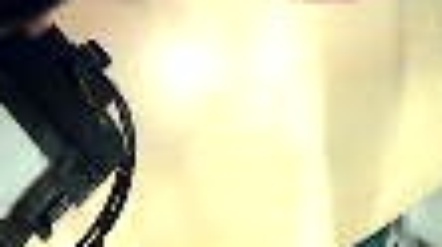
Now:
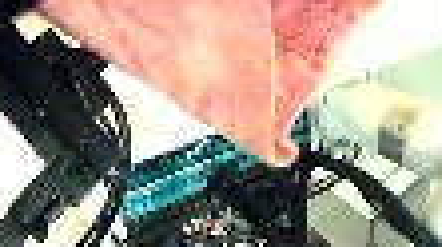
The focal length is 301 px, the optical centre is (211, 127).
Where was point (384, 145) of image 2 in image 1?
out of view
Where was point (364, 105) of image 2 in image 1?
out of view
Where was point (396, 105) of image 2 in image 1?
out of view
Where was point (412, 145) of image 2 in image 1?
out of view
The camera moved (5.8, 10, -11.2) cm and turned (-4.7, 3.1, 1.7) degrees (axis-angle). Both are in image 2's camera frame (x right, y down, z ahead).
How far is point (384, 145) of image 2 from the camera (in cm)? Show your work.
Same point in image 1: out of view, so can't triangulate
Depth by eye ≈ 37.2 cm
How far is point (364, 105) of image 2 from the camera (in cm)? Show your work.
Same point in image 1: out of view, so can't triangulate
Depth by eye ≈ 39.9 cm
